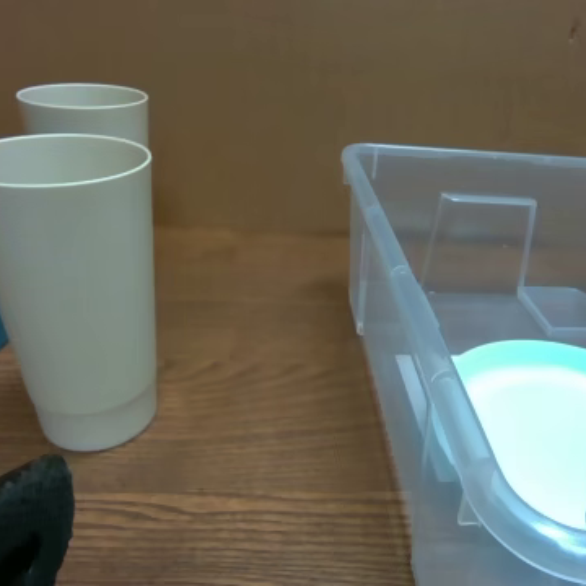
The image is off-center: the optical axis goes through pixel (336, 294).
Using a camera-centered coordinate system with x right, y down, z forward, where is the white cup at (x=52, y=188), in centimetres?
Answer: -12.0, -4.5, 22.3
